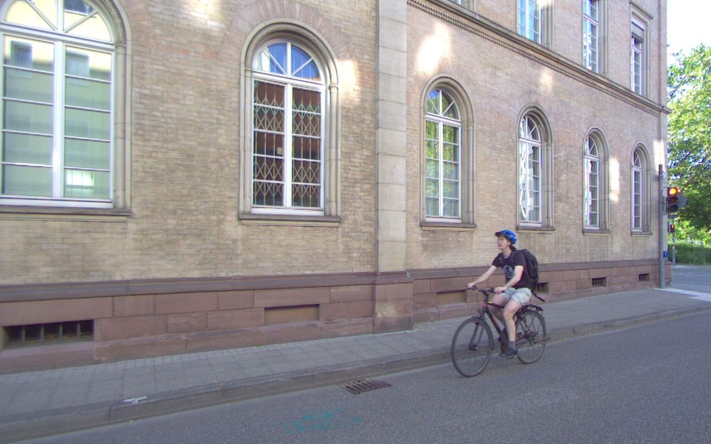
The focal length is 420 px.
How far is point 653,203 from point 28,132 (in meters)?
16.7

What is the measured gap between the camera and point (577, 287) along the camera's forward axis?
35.4 ft

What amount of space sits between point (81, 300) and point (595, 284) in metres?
11.9

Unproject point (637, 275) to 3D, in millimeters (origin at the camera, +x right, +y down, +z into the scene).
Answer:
(9314, 1692, 13340)

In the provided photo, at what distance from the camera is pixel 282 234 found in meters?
6.31

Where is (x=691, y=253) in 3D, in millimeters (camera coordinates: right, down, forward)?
(24539, 2183, 29318)

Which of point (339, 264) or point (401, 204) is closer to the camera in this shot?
point (339, 264)

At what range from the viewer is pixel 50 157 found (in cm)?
535

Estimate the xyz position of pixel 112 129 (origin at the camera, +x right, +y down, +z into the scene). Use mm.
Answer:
(-3042, -1120, 5501)

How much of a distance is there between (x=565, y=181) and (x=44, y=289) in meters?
10.9

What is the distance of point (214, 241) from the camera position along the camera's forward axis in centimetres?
590

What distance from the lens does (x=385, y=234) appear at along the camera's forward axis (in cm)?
698

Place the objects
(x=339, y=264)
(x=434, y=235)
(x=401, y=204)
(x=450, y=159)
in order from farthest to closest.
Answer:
(x=450, y=159) → (x=434, y=235) → (x=401, y=204) → (x=339, y=264)

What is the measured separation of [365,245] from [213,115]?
2.92 m

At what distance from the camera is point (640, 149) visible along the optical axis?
13.6 meters

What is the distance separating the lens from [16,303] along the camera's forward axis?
16.1ft

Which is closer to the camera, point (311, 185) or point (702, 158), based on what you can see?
point (311, 185)

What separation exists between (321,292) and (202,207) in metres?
2.06

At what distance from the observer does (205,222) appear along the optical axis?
5.87 metres

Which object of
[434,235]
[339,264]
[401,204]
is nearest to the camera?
[339,264]

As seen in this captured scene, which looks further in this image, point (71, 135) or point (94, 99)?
point (94, 99)

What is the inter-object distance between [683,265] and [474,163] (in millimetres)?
22819

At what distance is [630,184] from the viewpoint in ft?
44.2
